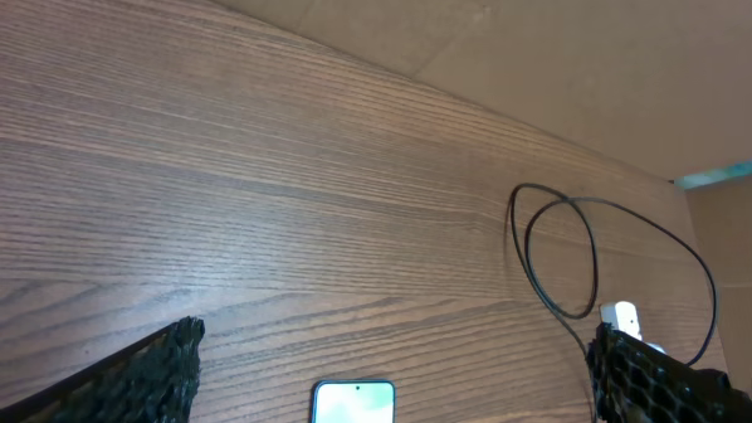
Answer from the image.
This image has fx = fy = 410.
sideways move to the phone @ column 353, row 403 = Left by 4.1 cm.
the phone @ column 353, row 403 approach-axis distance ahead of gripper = 15.8 cm.
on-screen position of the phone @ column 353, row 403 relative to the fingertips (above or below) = Below.
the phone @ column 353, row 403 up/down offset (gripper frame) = Down by 22.5 cm.
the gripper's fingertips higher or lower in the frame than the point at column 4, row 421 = Higher.
